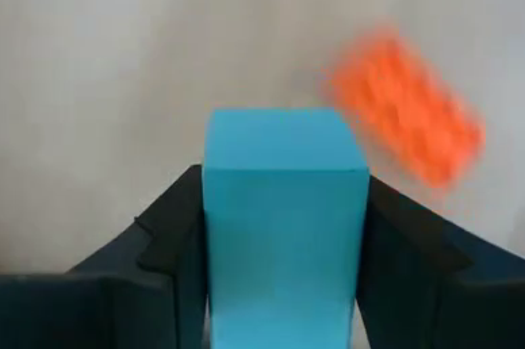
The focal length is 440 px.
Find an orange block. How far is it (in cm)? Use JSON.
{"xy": [405, 110], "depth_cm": 18.1}
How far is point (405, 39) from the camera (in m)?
0.197
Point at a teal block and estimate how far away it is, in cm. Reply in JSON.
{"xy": [282, 181], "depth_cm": 7.9}
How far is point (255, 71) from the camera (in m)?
0.188
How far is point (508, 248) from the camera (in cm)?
22.2
